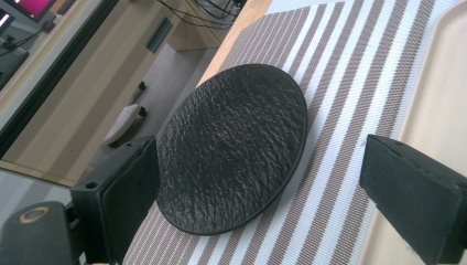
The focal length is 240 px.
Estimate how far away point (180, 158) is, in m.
0.304
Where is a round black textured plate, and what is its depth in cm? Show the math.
Location: (232, 141)
Endpoints: (164, 215), (296, 83)
Size in pixels = sqrt((296 - 164)**2 + (215 - 83)**2) = 187 px
Physical size ~ 19.9 cm
Depth = focal length * physical size / size in pixels = 240 * 19.9 / 187 = 25.5 cm
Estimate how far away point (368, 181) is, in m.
0.090
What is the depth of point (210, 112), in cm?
31.6
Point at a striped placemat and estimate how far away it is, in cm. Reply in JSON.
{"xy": [347, 45], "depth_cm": 26.0}
